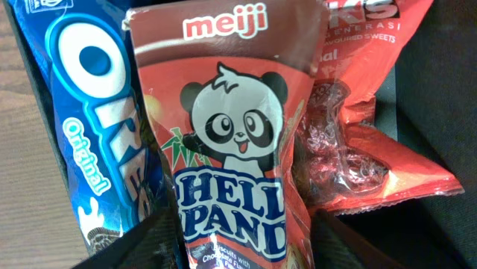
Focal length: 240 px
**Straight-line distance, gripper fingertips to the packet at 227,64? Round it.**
0.06 metres

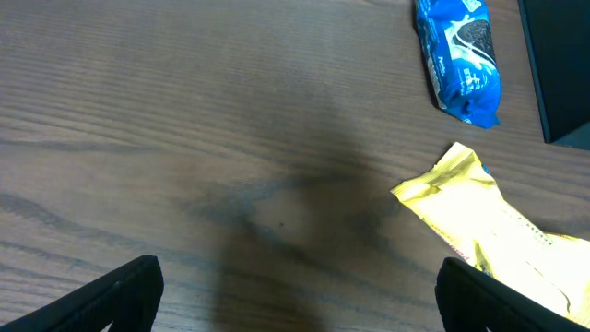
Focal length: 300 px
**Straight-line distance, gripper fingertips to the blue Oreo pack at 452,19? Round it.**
0.24 metres

